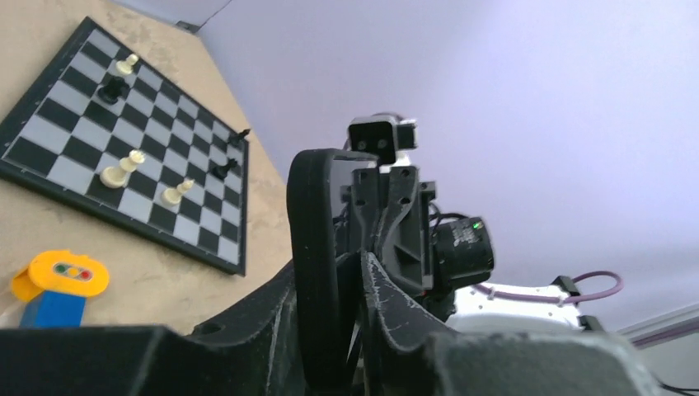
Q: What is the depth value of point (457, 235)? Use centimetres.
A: 33.4 cm
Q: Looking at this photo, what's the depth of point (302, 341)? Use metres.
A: 0.098 m
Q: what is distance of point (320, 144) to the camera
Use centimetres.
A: 79.7 cm
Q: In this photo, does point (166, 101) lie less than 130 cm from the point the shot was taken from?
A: yes
